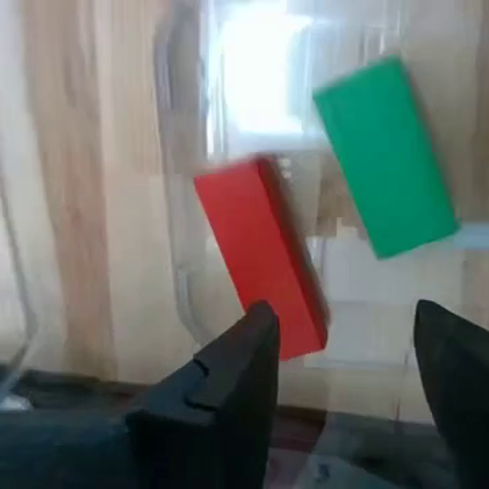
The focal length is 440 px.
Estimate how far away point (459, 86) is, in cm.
15.0
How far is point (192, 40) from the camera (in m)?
0.153
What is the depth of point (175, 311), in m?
0.186
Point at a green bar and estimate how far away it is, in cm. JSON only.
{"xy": [385, 154], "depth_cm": 14.1}
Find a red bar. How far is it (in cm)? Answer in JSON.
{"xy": [262, 254], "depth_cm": 15.5}
